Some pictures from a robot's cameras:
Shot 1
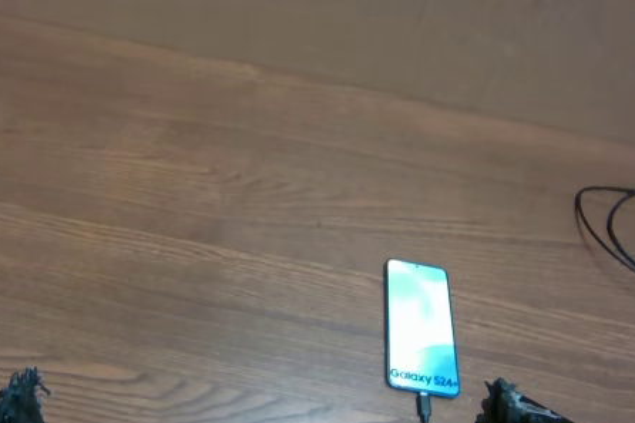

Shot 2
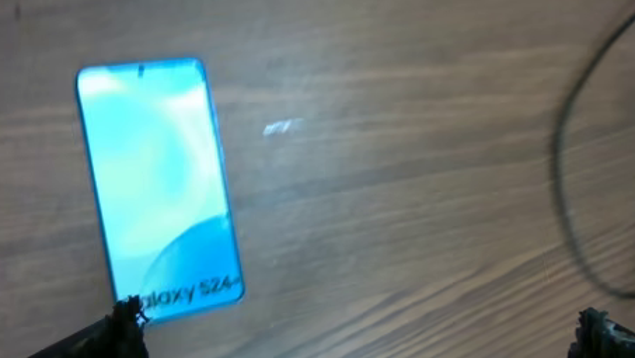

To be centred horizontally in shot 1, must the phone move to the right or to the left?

left

